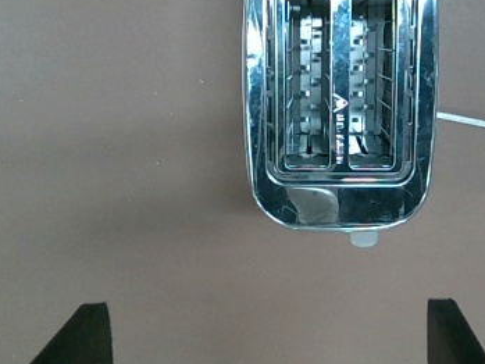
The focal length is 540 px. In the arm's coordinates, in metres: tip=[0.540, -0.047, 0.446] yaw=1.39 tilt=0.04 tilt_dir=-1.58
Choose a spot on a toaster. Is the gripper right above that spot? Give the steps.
Toaster: pixel (342, 93)
Where the gripper would land: (301, 144)
Offset right in the picture ≈ 0.034 m
Offset up in the picture ≈ 0.043 m
Picture right, in the arm's axes = (cos(yaw), sin(yaw)) = (cos(1.39), sin(1.39)) = (0.180, 0.984)
Picture up, in the arm's axes = (-sin(yaw), cos(yaw)) = (-0.984, 0.180)
Move = offset right · picture right + offset up · picture up = 0.034 · (0.180, 0.984) + 0.043 · (-0.984, 0.180) = (-0.036, 0.041) m
Target = tip + move = (0.540, -0.047) + (-0.036, 0.041) = (0.504, -0.006) m
Length of the move = √((-0.036)² + 0.041²) = 0.055 m
Lined up (within 0.02 m)? 0.055 ≥ 0.02, so no
